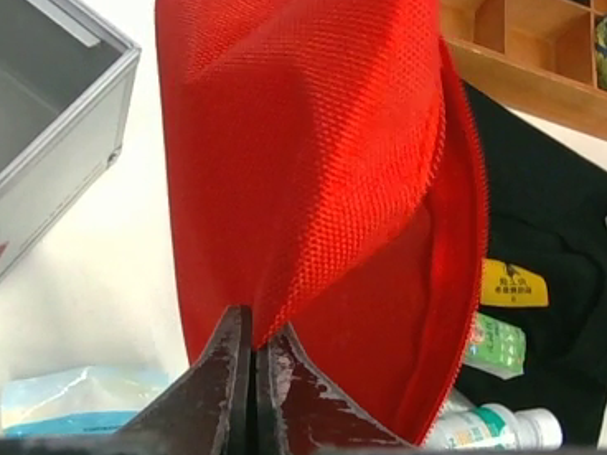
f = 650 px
**Need depth of the red pouch located at (x=338, y=170) from the camera. Round it. Tell me briefly.**
Somewhere near 11 centimetres.

**What depth would a depth sensor at the camera report for the spot at pixel (x=385, y=396)? Round it. Tell me briefly.**
17 centimetres from the camera.

**Need depth of the spot at pixel (x=145, y=129) from the camera. Round it. Tell me briefly.**
Roughly 44 centimetres from the viewpoint.

